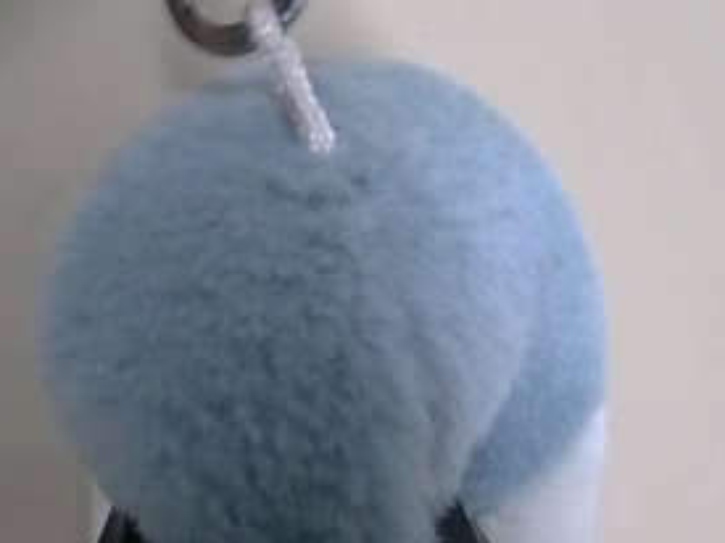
Query: i need the depth for the blue pom-pom located at x=328, y=322
Answer in centimeters.
Result: 7.0 cm
Query: Say how far the blue pom-pom located at x=328, y=322 is from the surface at x=272, y=175. Answer in centimeters.
Result: 1.3 cm
Query: Is the surface at x=307, y=206 less than 4.2 cm out from the lens? True or false?
Result: false
Query: What's the distance to the surface at x=272, y=175 from the camera position in centimeters?
Result: 7.7 cm
Query: What's the depth to the surface at x=133, y=441 in centimeters?
Result: 6.9 cm
Query: What distance separates the surface at x=462, y=333 from the camera in centimeters?
Result: 7.3 cm
